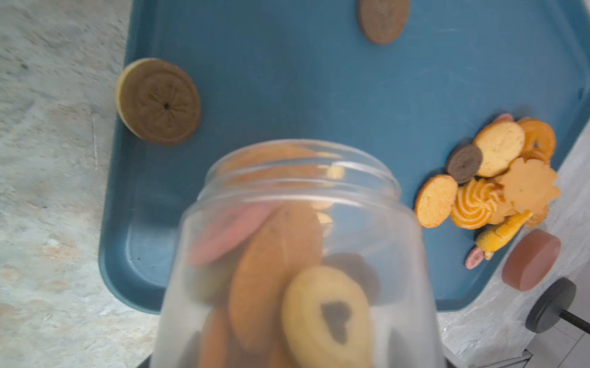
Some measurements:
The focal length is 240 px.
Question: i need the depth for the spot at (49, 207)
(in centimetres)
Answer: 10.4 cm

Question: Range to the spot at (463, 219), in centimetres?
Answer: 20.3 cm

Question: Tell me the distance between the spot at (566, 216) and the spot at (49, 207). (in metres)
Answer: 0.553 m

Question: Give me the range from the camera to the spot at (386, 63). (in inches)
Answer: 5.6 in

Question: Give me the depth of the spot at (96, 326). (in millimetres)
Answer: 128 mm

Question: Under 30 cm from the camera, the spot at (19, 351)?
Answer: yes

